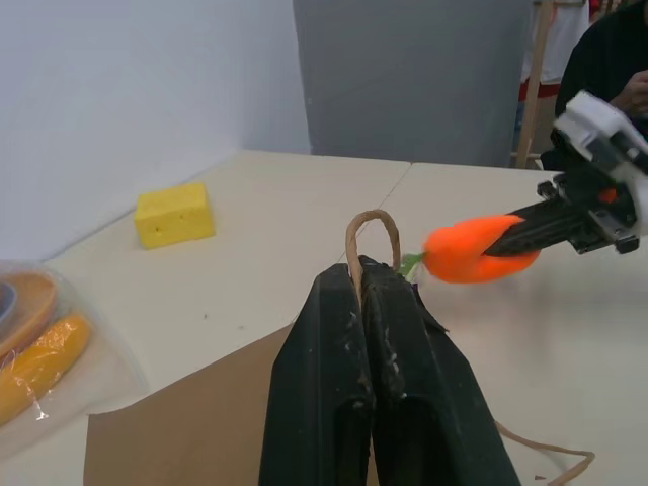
The distance from the camera to the spot at pixel (24, 350) is 14 inches.
Going straight from the spot at pixel (611, 138) to the spot at pixel (36, 461) covers 18 inches.
The spot at pixel (386, 333) and the spot at pixel (24, 350) are 16 inches apart.
